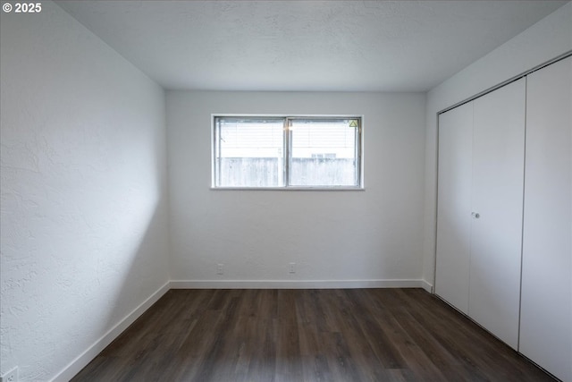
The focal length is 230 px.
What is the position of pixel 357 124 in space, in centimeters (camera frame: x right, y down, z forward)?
(92, -86, 294)

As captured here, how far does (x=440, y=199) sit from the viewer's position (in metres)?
2.61

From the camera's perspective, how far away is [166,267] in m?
2.78

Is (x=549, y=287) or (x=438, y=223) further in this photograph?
(x=438, y=223)

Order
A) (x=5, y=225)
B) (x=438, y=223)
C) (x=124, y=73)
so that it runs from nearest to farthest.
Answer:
1. (x=5, y=225)
2. (x=124, y=73)
3. (x=438, y=223)

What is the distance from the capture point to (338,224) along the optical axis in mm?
2830

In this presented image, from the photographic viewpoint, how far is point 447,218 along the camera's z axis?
2.50 m

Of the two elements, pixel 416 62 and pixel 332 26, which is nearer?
pixel 332 26

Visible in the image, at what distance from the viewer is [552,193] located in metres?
1.51

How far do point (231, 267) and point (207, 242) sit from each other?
0.42 metres

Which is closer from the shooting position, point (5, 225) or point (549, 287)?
point (5, 225)

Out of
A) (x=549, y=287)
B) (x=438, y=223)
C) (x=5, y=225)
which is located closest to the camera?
(x=5, y=225)

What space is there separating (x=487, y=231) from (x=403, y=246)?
96 cm

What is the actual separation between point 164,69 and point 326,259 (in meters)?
2.75

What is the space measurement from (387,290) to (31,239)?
3.23 m

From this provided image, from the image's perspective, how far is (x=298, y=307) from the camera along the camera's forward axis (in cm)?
241

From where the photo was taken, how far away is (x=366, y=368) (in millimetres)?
1604

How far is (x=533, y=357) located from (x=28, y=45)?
381cm

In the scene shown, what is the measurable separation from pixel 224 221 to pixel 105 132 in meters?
1.47

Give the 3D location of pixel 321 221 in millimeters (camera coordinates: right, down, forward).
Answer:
(440, 379, 2830)

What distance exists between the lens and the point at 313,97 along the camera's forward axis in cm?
280

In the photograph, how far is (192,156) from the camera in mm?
2801

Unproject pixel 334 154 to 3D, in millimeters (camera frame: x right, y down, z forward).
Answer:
(636, -478, 2963)
